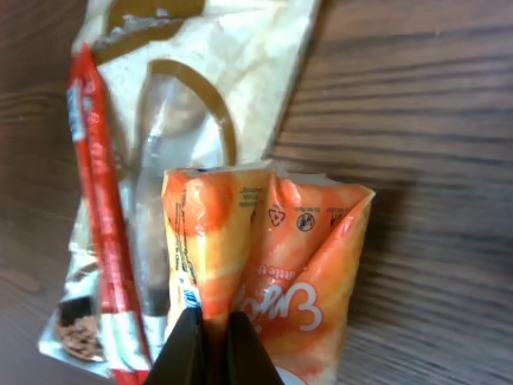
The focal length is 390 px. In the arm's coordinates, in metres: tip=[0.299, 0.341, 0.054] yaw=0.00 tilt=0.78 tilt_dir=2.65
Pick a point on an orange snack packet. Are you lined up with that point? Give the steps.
Orange snack packet: pixel (287, 256)
Going straight down, the gripper lands at: (332, 272)
Offset right in the image ≈ 0.010 m (measured parallel to the ground, though from here the point appears left of the landing spot)
Offset up in the image ≈ 0.018 m
Image right, in the arm's axes = (cos(yaw), sin(yaw)) = (cos(0.00), sin(0.00)) = (1.000, 0.000)
Image up, in the arm's axes = (-sin(yaw), cos(yaw)) = (0.000, 1.000)
Move = offset right * image right + offset up * image up = 0.010 * (1.000, 0.000) + 0.018 * (0.000, 1.000) = (0.010, 0.018) m
Target = tip + move = (0.299, 0.341) + (0.010, 0.018) = (0.309, 0.359) m
Length of the move = sqrt(0.010^2 + 0.018^2) = 0.021 m
Lined up (within 0.02 m)? 0.021 >= 0.02, so no
